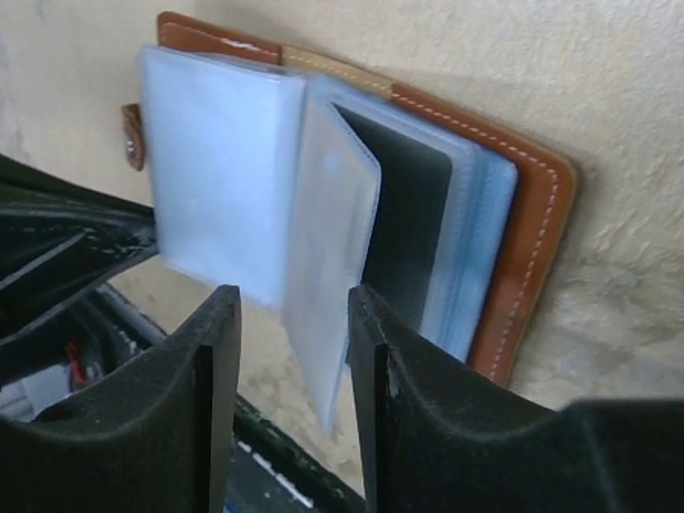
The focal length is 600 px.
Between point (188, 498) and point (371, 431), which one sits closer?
point (188, 498)

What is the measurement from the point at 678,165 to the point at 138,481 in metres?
0.11

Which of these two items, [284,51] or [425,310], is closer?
[425,310]

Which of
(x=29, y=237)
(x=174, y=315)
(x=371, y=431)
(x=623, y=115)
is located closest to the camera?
(x=371, y=431)

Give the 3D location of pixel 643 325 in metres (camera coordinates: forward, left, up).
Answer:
(0.138, -0.067, -0.015)

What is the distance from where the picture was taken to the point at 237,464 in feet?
1.08

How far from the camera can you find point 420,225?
0.15 metres

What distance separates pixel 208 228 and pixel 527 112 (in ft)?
0.40

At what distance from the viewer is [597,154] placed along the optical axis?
0.13m

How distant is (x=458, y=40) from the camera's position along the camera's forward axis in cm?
14.6

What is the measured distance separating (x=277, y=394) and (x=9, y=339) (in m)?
0.12

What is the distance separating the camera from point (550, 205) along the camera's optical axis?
137 mm

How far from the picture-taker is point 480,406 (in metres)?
0.08

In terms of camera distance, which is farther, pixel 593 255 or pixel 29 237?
pixel 29 237

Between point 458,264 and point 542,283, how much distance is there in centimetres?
2.0

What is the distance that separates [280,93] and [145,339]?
251mm

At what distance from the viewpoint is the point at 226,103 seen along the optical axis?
184 mm

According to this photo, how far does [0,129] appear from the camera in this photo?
0.50 m

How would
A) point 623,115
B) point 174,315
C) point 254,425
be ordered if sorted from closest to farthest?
point 623,115
point 254,425
point 174,315

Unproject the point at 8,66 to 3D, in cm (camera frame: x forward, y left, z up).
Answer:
(42.5, 25.0, 14.3)

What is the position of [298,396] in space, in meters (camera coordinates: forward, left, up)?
(0.262, 0.019, -0.060)

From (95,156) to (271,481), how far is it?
0.697 feet

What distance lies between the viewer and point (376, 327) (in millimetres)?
113
